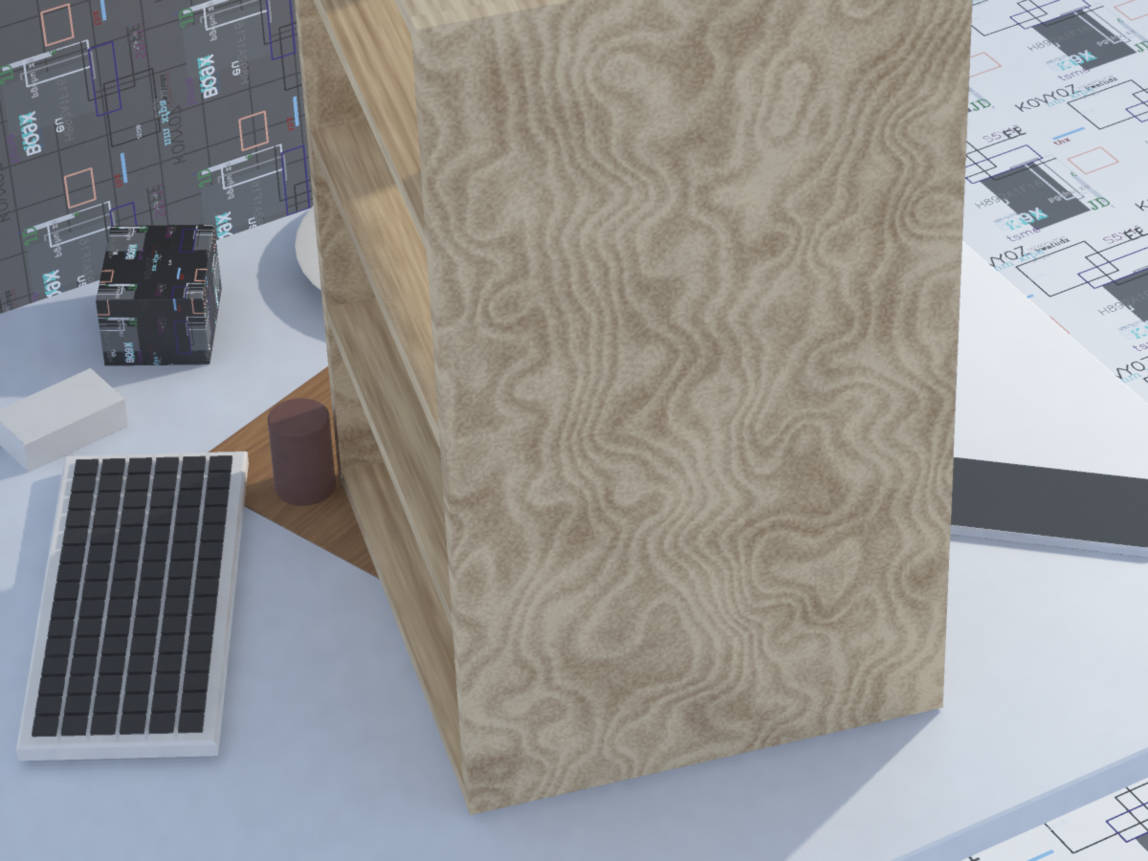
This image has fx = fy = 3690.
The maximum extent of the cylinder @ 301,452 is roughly eight centimetres.
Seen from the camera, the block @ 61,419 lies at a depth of two hundred sixty-four centimetres.
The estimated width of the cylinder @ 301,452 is four centimetres.
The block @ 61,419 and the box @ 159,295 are twelve centimetres apart.
